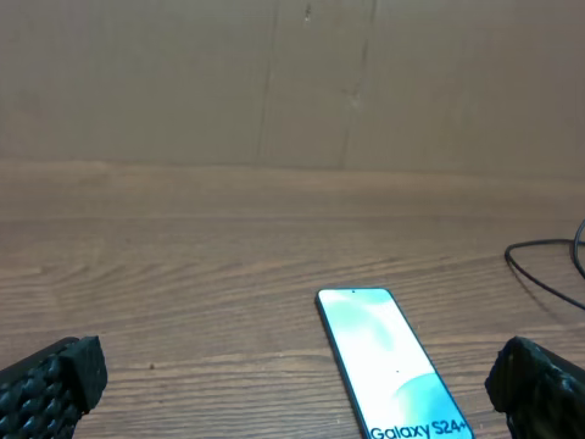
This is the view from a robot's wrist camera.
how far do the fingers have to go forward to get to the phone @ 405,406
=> For the fingertips to be even with the phone @ 405,406, the arm must advance 12.0 cm.
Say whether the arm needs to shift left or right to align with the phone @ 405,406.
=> The lateral correction needed for the phone @ 405,406 is to the right.
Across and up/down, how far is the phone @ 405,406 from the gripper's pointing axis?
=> The alignment correction needed for the phone @ 405,406 in gripper coordinates is 8.7 cm right and 16.7 cm down.
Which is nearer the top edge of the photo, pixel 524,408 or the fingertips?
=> The fingertips are closer to the top edge than pixel 524,408.
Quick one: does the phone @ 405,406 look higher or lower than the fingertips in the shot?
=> The phone @ 405,406 is lower in the shot.
